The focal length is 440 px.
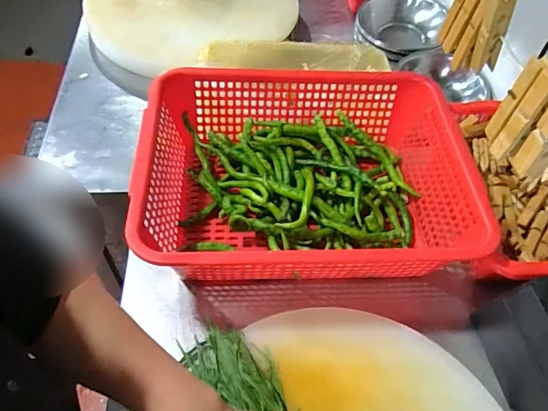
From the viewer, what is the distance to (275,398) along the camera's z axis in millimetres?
437

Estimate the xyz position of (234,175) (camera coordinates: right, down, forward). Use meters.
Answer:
(-0.054, -0.040, 0.596)

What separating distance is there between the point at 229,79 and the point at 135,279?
0.291 metres

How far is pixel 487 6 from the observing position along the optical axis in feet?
0.951

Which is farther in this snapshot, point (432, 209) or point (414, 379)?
point (432, 209)

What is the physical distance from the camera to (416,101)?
0.640m

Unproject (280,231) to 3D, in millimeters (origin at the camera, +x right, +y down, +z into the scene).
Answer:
(7, 32, 528)

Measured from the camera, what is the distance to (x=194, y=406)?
1.160ft

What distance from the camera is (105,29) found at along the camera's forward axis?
0.942m

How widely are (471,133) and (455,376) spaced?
33.1 cm

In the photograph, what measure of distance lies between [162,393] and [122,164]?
519 millimetres

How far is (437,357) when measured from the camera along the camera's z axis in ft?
1.526

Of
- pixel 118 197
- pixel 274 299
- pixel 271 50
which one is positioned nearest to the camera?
pixel 274 299

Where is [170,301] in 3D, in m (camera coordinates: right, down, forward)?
(-0.124, 0.115, 0.525)

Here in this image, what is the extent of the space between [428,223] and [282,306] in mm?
224

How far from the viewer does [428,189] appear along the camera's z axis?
586 mm

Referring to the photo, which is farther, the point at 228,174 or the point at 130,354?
the point at 228,174

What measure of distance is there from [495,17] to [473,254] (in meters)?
0.244

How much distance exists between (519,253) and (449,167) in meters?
0.134

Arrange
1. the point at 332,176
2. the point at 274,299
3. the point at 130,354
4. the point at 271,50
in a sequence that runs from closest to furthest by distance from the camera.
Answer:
the point at 130,354, the point at 274,299, the point at 332,176, the point at 271,50

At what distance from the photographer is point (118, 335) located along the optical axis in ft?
1.143

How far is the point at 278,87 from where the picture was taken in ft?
2.016

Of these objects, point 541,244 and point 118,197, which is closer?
point 541,244
